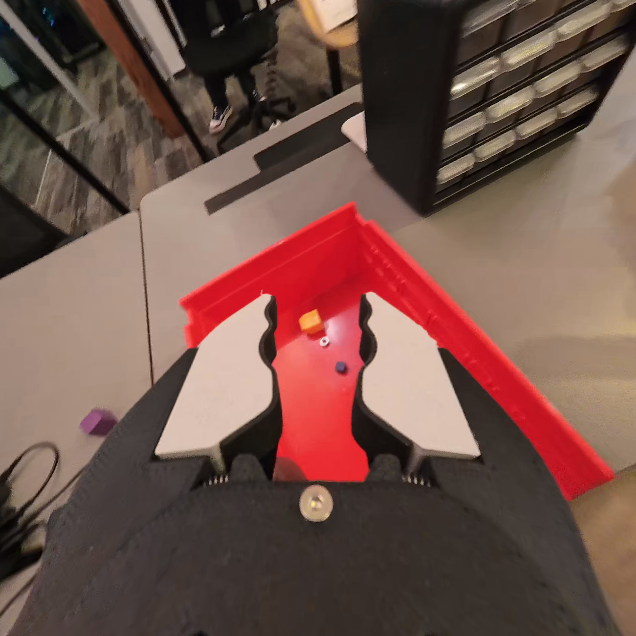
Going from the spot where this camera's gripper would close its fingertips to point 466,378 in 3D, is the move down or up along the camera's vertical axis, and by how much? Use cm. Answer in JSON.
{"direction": "down", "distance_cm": 2.8}

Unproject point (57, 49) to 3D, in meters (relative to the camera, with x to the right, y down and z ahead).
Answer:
(-4.133, -4.269, 4.238)

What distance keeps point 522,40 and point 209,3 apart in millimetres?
2164

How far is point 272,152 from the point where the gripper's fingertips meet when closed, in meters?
0.546

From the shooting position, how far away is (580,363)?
0.839 ft

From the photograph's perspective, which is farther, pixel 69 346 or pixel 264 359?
pixel 69 346

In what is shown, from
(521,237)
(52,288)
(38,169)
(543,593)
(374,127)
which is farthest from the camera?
(38,169)

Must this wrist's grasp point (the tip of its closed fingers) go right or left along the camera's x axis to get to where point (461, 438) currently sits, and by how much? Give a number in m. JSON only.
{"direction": "right", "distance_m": 0.034}

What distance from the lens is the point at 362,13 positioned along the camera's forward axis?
11.54 inches

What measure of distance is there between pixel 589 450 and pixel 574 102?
0.429 meters

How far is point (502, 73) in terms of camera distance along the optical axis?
26.7cm

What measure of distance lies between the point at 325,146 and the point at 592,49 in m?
0.369

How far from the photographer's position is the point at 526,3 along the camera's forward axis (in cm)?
22.7

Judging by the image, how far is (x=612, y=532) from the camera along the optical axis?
0.204 m

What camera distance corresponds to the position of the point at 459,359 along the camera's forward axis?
22.9 cm

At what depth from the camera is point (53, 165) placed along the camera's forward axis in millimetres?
2696

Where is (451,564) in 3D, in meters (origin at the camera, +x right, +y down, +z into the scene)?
(0.021, 0.039, 0.042)

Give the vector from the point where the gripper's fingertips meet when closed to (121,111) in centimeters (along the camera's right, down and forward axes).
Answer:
(-215.8, -225.7, 279.1)

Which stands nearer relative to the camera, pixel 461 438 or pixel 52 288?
pixel 461 438

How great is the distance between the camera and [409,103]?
293mm

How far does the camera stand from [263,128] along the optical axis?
1.813 m

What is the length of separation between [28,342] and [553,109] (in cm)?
89.2

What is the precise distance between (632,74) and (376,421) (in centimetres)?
70.6

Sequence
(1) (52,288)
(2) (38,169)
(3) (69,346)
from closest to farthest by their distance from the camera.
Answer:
(3) (69,346), (1) (52,288), (2) (38,169)

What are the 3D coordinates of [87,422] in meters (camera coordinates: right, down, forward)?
(-0.302, 0.136, 0.349)

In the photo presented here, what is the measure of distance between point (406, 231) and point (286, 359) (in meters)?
0.246

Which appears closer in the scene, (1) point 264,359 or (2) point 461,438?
(2) point 461,438
